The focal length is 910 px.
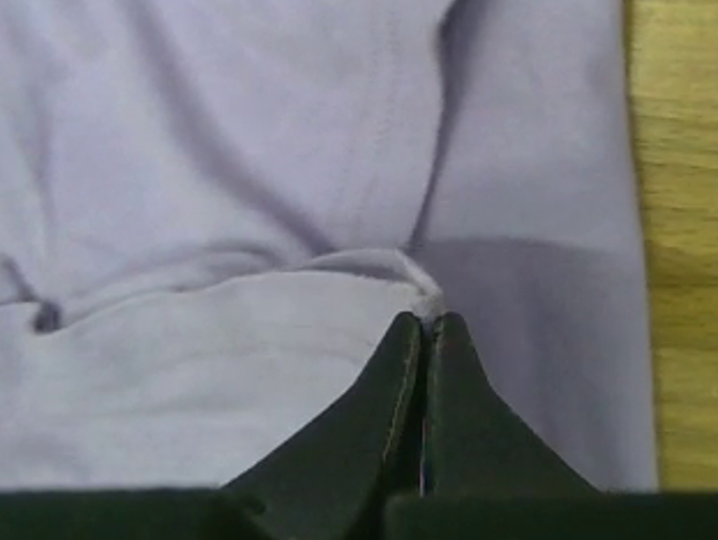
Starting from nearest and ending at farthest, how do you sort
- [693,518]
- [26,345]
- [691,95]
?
1. [693,518]
2. [691,95]
3. [26,345]

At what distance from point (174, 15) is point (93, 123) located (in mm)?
37

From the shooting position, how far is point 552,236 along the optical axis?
7.66 inches

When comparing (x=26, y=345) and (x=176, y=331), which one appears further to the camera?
(x=26, y=345)

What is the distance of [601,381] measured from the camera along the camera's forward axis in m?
0.20

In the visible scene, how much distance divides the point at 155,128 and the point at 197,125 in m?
0.01

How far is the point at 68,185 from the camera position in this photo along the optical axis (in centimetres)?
25.1

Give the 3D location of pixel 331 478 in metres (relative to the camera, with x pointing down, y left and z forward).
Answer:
(0.019, 0.002, 0.084)

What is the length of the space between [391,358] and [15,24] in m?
0.17

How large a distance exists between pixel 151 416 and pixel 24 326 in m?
0.04

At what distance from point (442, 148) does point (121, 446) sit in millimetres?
126

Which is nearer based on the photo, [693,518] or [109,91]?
[693,518]

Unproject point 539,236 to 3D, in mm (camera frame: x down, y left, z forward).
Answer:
(-7, -40, 196)

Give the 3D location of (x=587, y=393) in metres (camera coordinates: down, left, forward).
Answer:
(0.027, -0.051, 0.199)

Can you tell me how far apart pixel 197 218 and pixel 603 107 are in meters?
0.11

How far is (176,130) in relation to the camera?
23.1 centimetres

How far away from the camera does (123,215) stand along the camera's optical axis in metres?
0.24

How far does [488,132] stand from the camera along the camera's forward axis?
197 millimetres

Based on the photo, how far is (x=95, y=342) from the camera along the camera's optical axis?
0.25 meters

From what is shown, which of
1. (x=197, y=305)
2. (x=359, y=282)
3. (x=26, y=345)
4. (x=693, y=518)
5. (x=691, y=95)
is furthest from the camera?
(x=26, y=345)

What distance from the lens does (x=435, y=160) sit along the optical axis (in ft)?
0.67

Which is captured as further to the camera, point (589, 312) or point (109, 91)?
point (109, 91)

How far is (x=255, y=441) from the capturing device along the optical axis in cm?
24.1
